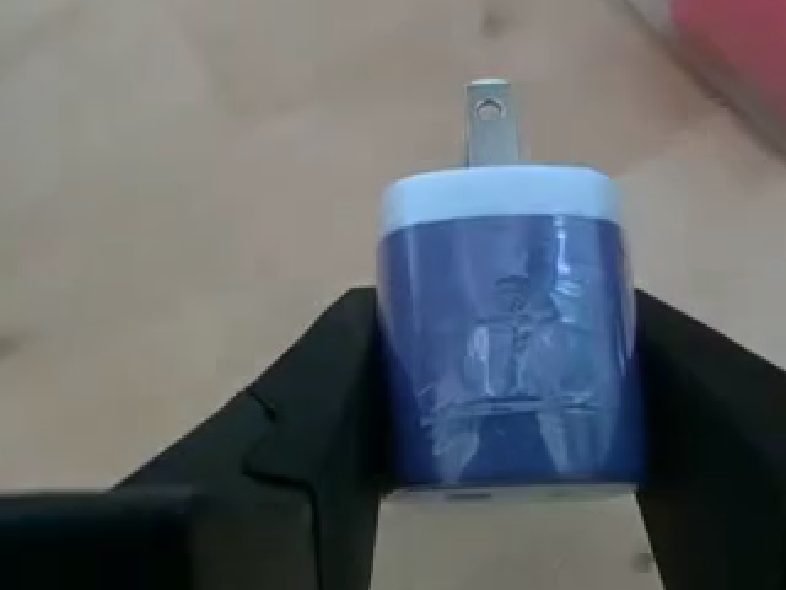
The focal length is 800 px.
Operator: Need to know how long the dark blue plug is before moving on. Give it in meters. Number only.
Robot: 0.047
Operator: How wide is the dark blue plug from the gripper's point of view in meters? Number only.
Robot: 0.027
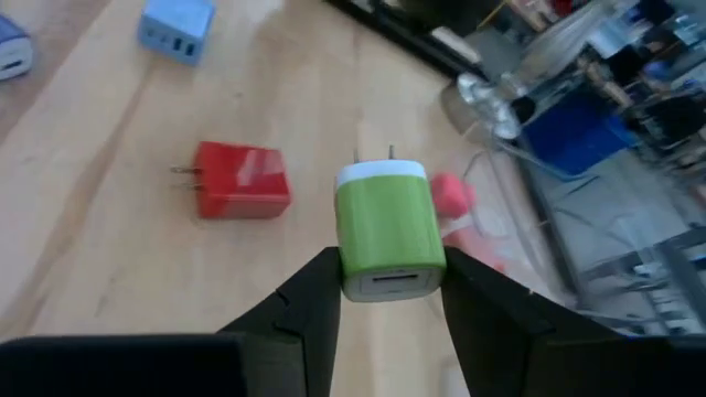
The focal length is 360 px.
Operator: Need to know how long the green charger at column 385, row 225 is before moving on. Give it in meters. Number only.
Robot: 0.041
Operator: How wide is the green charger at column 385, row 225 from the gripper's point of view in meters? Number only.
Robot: 0.027
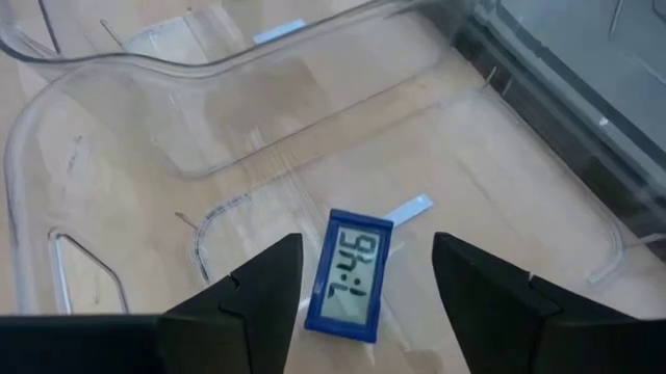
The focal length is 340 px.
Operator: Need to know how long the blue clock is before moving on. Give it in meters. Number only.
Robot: 0.060
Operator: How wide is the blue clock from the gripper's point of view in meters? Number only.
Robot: 0.033
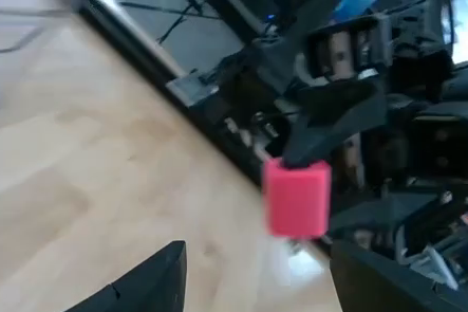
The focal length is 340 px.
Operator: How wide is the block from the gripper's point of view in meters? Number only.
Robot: 0.036
